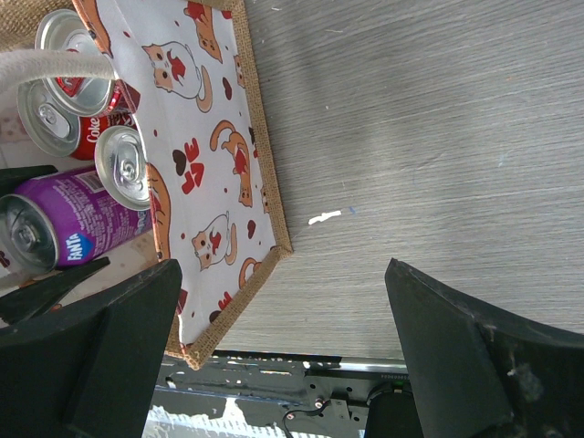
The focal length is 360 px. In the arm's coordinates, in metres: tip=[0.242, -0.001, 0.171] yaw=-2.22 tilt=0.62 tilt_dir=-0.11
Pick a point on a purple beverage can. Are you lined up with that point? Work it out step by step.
Purple beverage can: at (61, 219)
Where the gripper would land if it went straight down: (354, 180)
Error right in the picture ≈ -0.152 m
Error up in the picture ≈ -0.005 m
Picture right, in the arm's axes = (cos(yaw), sin(yaw)) = (cos(-2.22), sin(-2.22)) = (-0.605, -0.797)
Picture up, in the arm's axes = (-sin(yaw), cos(yaw)) = (0.797, -0.605)
Move = error right * picture right + error up * picture up = -0.152 * (-0.605, -0.797) + (-0.005) * (0.797, -0.605) = (0.088, 0.124) m
Goal = tip + move = (0.242, -0.001) + (0.088, 0.124) = (0.330, 0.123) m
Length of the move = sqrt(0.088^2 + 0.124^2) = 0.152 m
Lined up (within 0.02 m)? 0.152 >= 0.02, so no
